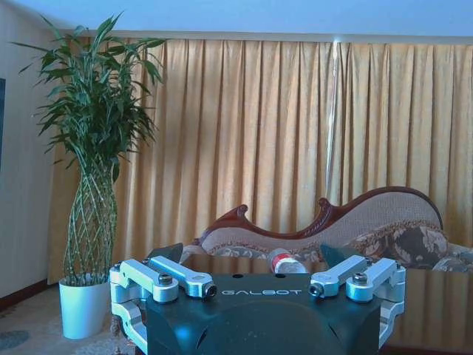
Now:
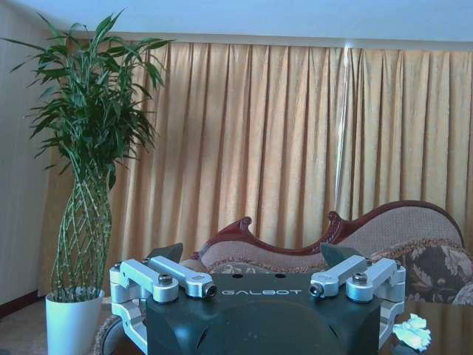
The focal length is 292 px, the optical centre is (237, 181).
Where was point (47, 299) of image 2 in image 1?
[61, 284]
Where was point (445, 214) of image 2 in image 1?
[426, 199]
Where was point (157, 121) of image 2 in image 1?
[156, 116]
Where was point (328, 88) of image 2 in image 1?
[318, 81]
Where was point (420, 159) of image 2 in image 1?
[406, 147]
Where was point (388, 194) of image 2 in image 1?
[376, 181]
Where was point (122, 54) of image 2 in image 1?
[121, 52]
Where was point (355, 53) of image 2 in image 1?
[343, 47]
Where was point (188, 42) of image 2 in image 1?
[183, 39]
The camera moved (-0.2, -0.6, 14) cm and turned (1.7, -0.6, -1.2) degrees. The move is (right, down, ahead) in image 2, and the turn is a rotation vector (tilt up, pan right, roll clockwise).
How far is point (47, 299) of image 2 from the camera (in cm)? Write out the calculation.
In image 1: (61, 284)
Lens distortion: small
With the camera's turn undone = (61, 284) rotated by (-1.7, 0.6, 1.2) degrees = (61, 289)
Disparity in x = 61 − 47 = 14 px
Pixels from centre = 61 − 237 = -176 px
Depth = (focal length × move right − pixels from centre × move ahead) / disparity = (292 × (-0.2) − (-176) × 14) / 14 = (-58.4 − (-2464)) / 14 = 2405.6 / 14 = 171.8 cm
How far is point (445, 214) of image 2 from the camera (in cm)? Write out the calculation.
In image 1: (426, 199)
Lens distortion: small
With the camera's turn undone = (426, 199) rotated by (-1.7, 0.6, 1.2) degrees = (430, 212)
Disparity in x = 430 − 445 = -15 px
Pixels from centre = 430 − 237 = 193 px
Depth = (focal length × move right − pixels from centre × move ahead) / disparity = (292 × (-0.2) − 193 × 14) / (-15) = (-58.4 − 2702) / (-15) = -2760.4 / (-15) = 184.0 cm
